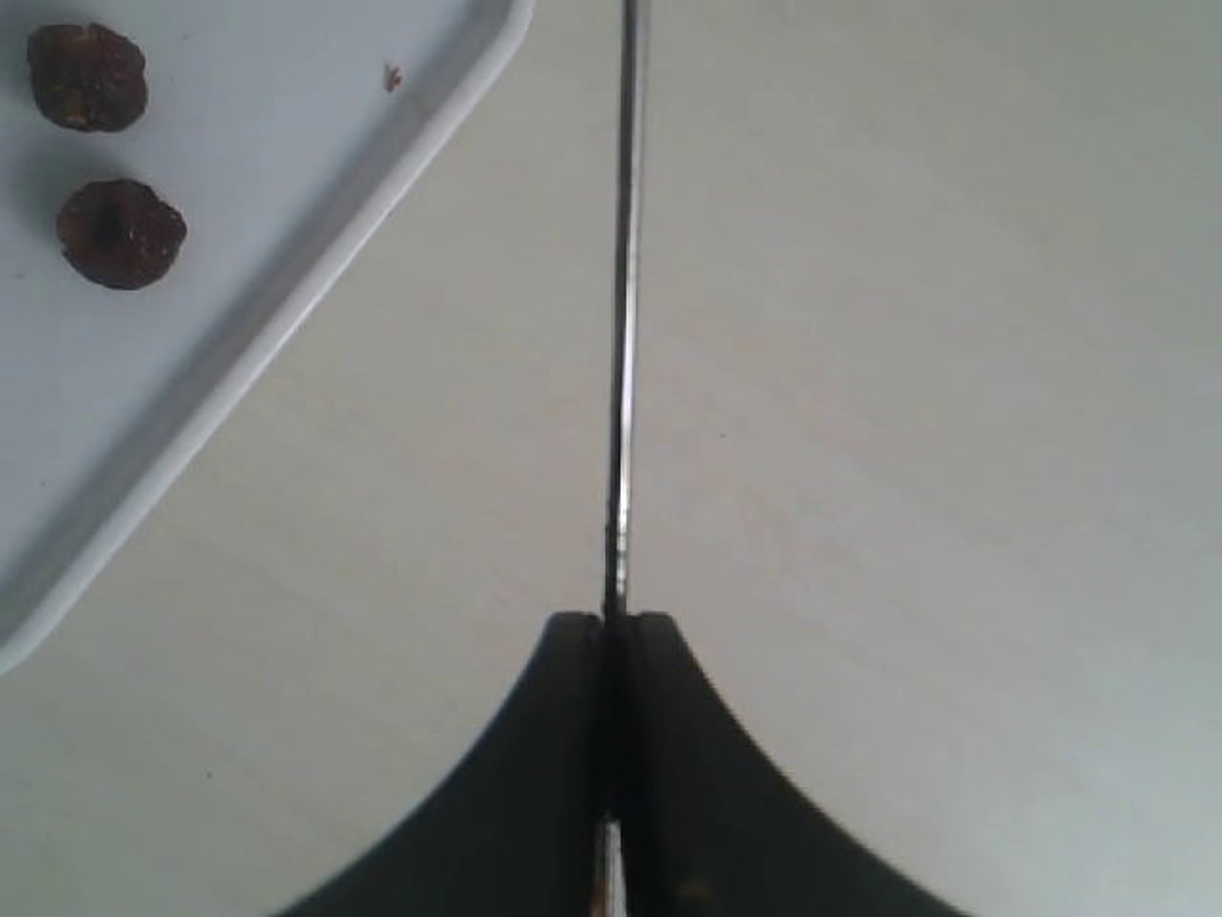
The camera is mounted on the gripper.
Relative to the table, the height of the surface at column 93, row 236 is 0.018 metres.
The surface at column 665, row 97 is 0.000 metres above the table.
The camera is 0.264 metres above the table.
